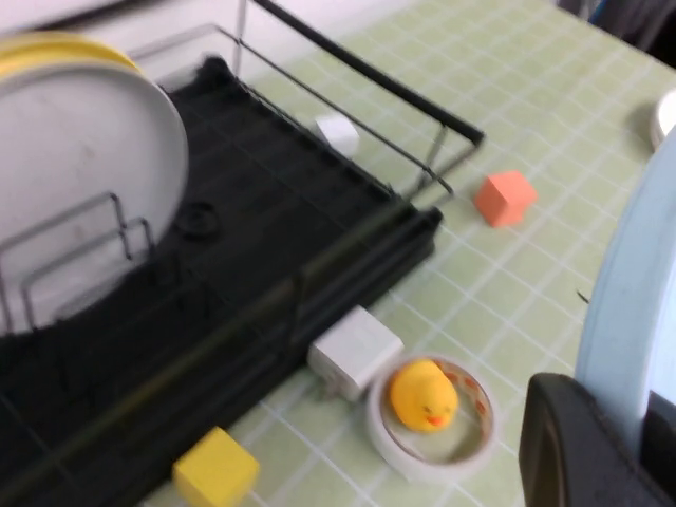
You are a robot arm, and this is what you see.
pixel of the white block: (x=353, y=349)
camera range to the point at (x=410, y=69) (inches): 30.8
distance camera to the orange cube (inches): 23.5
the yellow cube depth from viewpoint (inches): 15.2
the point at (x=348, y=380) to the rubber duck located at (x=426, y=395) dist (inches): 2.2
viewer distance to the point at (x=227, y=55) (inches): 26.7
